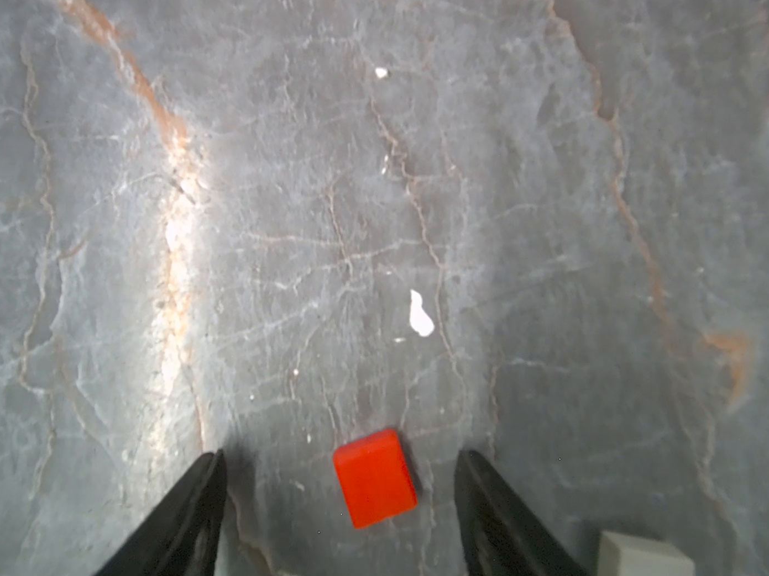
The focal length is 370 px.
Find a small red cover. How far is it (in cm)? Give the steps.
Position in the image: (375, 479)
Endpoints: (342, 490), (412, 464)
Size in pixels = √((412 − 342)² + (490 − 464)²) = 75 px
Real size ≈ 1.8 cm
Distance from the camera = focal length × real size ÷ size in pixels = 370 × 1.8 ÷ 75 = 8.9 cm
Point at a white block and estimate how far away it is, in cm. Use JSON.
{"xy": [647, 559], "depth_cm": 8.8}
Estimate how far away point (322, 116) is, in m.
0.105
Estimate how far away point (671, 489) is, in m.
0.096
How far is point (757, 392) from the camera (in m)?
0.098
